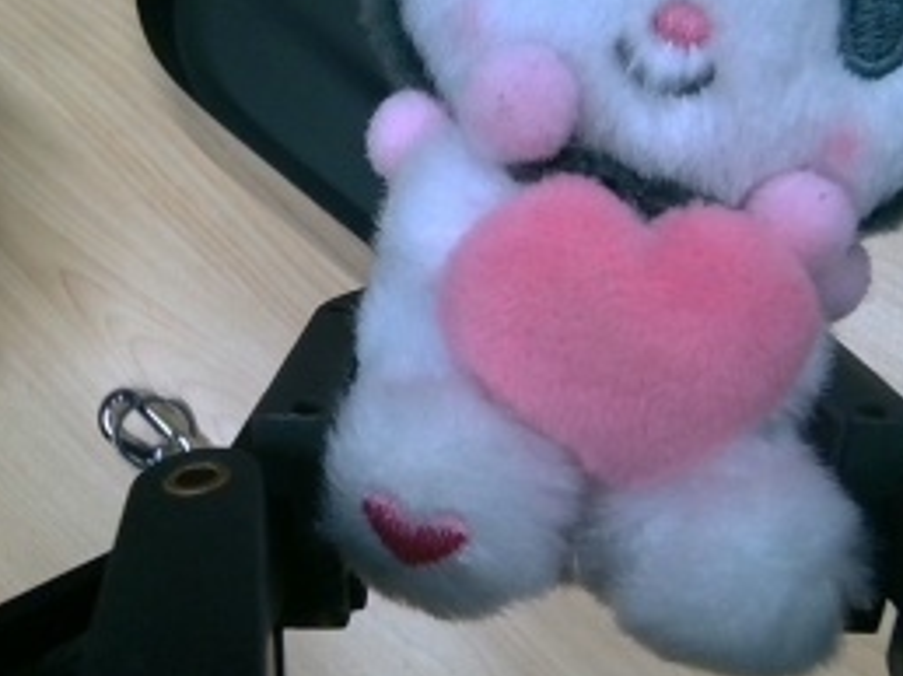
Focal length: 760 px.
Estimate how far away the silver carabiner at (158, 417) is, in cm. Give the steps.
True size ≈ 3.3 cm
Edges: (109, 439), (186, 406)
Apparent size = √((186 - 109)² + (439 - 406)²) = 84 px
Depth = focal length · true size / apparent size = 760 · 3.3 / 84 = 29.9 cm
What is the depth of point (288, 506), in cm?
7.7
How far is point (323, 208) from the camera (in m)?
0.311
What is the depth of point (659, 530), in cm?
6.7
